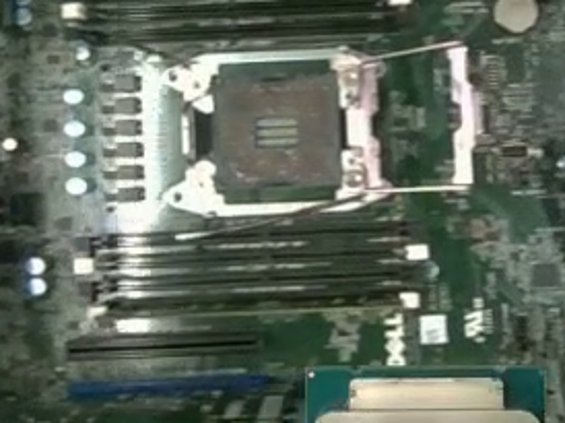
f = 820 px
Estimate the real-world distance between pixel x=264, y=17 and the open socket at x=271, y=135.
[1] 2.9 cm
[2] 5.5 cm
2
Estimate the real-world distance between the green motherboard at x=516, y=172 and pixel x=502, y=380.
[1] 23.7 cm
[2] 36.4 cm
1
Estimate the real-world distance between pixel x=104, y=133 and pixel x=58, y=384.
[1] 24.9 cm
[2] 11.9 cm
2
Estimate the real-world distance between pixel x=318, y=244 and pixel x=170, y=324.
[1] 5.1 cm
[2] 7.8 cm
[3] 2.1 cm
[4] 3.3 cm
2
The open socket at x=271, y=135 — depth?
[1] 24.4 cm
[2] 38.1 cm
2
